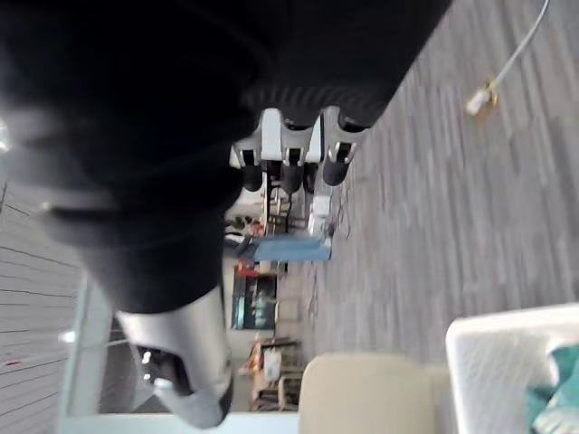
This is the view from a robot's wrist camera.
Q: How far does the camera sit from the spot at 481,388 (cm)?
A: 37.4
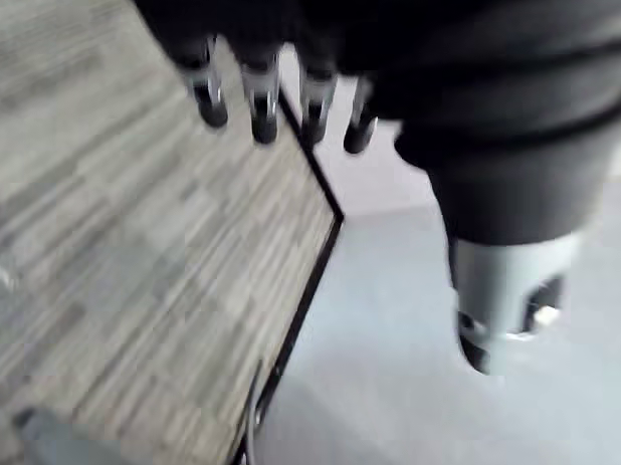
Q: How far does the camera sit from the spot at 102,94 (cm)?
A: 64.2
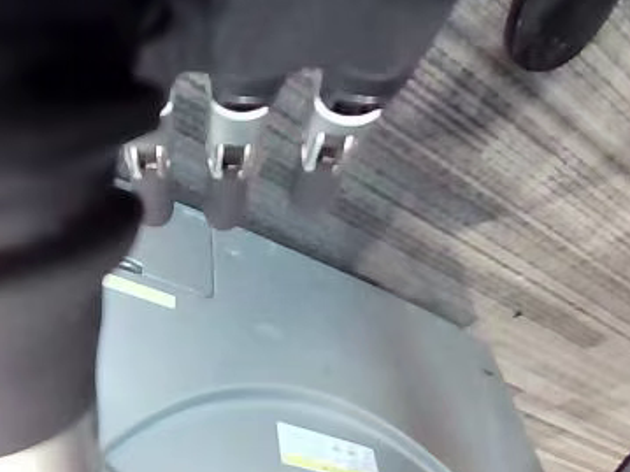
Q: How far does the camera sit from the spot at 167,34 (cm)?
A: 6.5
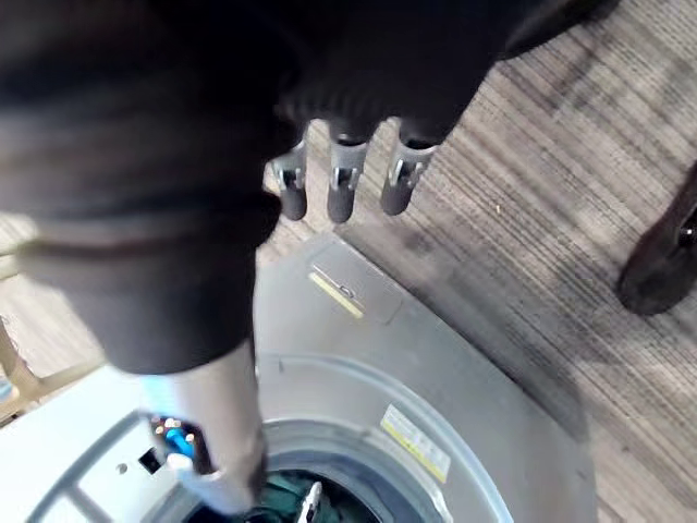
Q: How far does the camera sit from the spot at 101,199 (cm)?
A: 4.3
